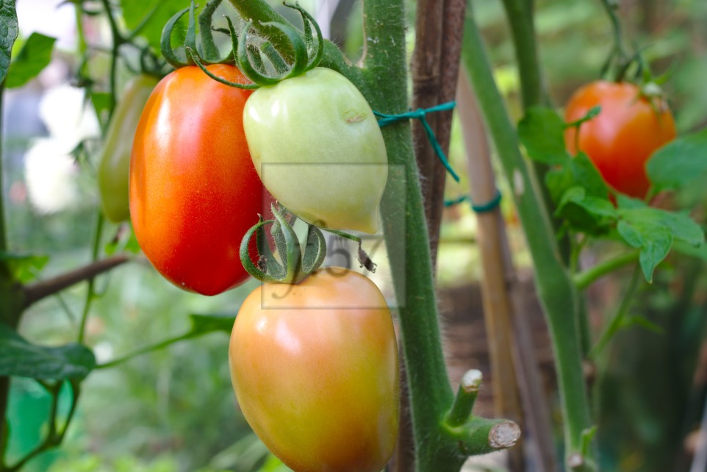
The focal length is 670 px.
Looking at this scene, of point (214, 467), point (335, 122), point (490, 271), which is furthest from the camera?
point (214, 467)

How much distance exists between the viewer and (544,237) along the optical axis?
0.57 m

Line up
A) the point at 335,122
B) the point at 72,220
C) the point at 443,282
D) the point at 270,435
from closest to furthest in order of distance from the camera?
the point at 335,122 < the point at 270,435 < the point at 443,282 < the point at 72,220

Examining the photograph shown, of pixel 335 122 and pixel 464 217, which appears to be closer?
pixel 335 122

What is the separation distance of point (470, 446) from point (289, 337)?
0.38 ft

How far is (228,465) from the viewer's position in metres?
1.66

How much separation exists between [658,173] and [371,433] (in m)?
0.34

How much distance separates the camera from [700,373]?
1.65 metres

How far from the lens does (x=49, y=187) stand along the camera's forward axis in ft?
3.35

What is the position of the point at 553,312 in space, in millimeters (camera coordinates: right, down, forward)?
(169, 64, 570)

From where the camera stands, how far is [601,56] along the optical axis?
2.33m

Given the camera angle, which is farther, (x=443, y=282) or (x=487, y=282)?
(x=443, y=282)

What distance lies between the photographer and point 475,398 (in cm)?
32

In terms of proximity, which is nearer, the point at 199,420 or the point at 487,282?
the point at 487,282

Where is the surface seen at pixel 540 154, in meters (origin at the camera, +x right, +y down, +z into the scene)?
(0.14, -0.06, 0.50)

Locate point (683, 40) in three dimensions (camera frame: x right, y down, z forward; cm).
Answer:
(99, -59, 204)

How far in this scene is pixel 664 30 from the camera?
2.23m

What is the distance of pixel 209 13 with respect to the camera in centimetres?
33

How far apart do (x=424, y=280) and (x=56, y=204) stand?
904 millimetres

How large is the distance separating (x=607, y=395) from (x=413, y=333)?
1700 millimetres

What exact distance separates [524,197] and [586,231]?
0.31ft

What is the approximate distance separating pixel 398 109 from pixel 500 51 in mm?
2307

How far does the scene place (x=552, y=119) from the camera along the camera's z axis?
50cm
